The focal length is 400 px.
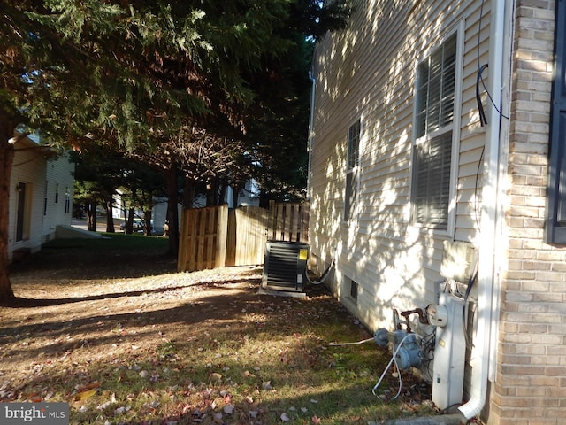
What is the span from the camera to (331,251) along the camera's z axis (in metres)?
8.59

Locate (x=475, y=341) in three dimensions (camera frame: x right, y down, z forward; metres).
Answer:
(1.43, 0.96, 2.96)

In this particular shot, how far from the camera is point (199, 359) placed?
13.9ft

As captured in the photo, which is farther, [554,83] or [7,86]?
[7,86]

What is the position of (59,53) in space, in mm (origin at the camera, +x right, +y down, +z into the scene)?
(-2891, -2055, 5148)

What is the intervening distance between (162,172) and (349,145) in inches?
352

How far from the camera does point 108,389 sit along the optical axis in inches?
141

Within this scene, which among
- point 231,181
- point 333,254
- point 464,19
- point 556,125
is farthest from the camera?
point 231,181

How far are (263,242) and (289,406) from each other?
862 cm

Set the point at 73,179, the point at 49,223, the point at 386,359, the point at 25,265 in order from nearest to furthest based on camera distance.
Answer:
the point at 386,359
the point at 25,265
the point at 49,223
the point at 73,179

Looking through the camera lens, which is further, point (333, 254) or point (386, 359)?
point (333, 254)

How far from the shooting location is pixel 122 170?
60.9 feet

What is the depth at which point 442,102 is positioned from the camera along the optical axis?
3.79m

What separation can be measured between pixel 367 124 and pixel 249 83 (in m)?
2.03

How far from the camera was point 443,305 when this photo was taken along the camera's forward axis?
10.4 ft

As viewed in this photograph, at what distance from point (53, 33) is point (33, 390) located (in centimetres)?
401

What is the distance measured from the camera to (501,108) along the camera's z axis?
111 inches

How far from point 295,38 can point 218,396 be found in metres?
7.06

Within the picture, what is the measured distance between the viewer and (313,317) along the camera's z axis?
20.1ft

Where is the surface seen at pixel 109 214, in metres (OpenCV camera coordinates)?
(-14.38, 0.18, 32.91)

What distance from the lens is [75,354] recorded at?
4492 mm

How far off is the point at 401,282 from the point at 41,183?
53.8ft

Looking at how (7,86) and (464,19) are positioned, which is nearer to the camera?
(464,19)
